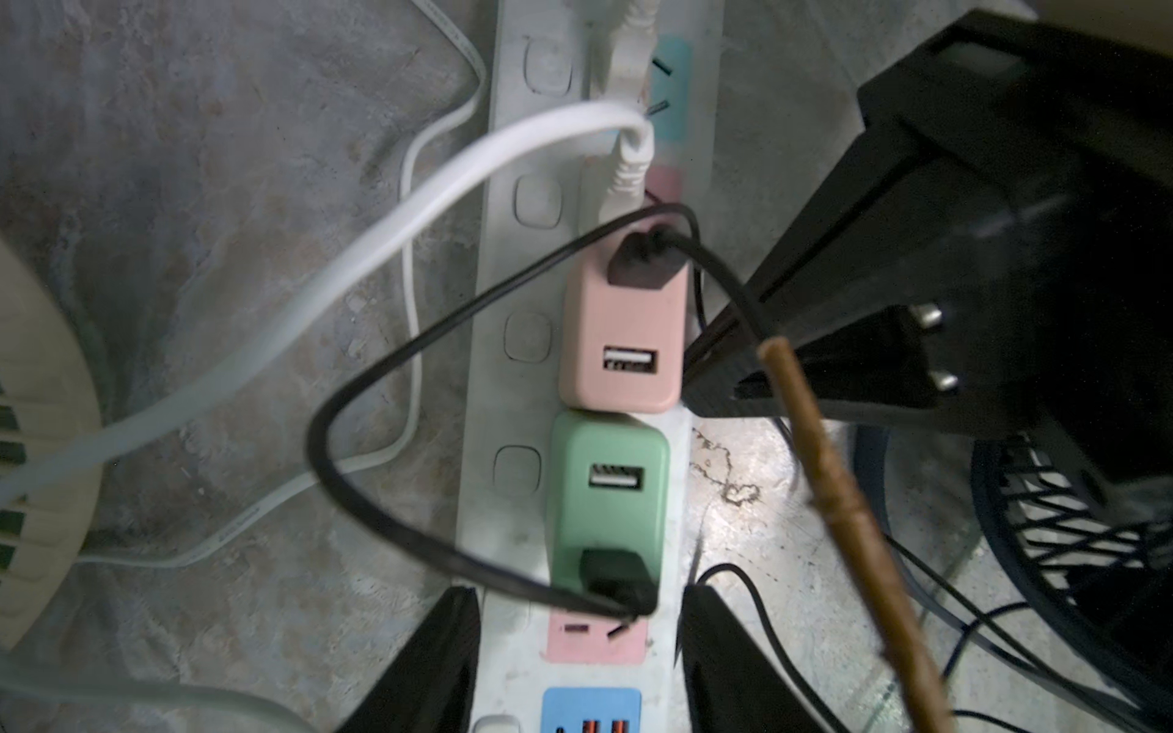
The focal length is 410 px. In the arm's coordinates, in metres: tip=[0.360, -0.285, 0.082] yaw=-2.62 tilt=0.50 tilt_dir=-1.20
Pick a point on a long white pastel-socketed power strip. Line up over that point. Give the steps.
Long white pastel-socketed power strip: at (491, 380)
Going straight down, the gripper lands at: (580, 603)
Offset right in the picture ≈ -0.025 m
Offset up in the picture ≈ 0.048 m
Picture right, in the arm's axes = (cos(yaw), sin(yaw)) = (cos(-2.62), sin(-2.62)) = (-0.867, -0.498)
Picture up, in the arm's axes = (-sin(yaw), cos(yaw)) = (0.498, -0.867)
Move = offset right × picture right + offset up × picture up = -0.025 × (-0.867, -0.498) + 0.048 × (0.498, -0.867) = (0.046, -0.029) m
New position = tip + move = (0.360, -0.285) + (0.046, -0.029) = (0.406, -0.314) m
Distance to move = √(0.046² + (-0.029)²) = 0.054 m
Lined up before the move (within 0.02 m)? 0.054 ≥ 0.02, so no
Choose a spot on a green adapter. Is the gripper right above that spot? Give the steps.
Green adapter: at (610, 488)
Going straight down, the gripper lands at: (580, 603)
Offset right in the picture ≈ 0.007 m
Offset up in the picture ≈ 0.025 m
Picture right, in the arm's axes = (cos(yaw), sin(yaw)) = (cos(-2.62), sin(-2.62)) = (-0.867, -0.498)
Picture up, in the arm's axes = (-sin(yaw), cos(yaw)) = (0.498, -0.867)
Move = offset right × picture right + offset up × picture up = 0.007 × (-0.867, -0.498) + 0.025 × (0.498, -0.867) = (0.006, -0.025) m
New position = tip + move = (0.360, -0.285) + (0.006, -0.025) = (0.366, -0.310) m
Distance to move = √(0.006² + (-0.025)²) = 0.026 m
Lined up (within 0.02 m)? 0.026 ≥ 0.02, so no
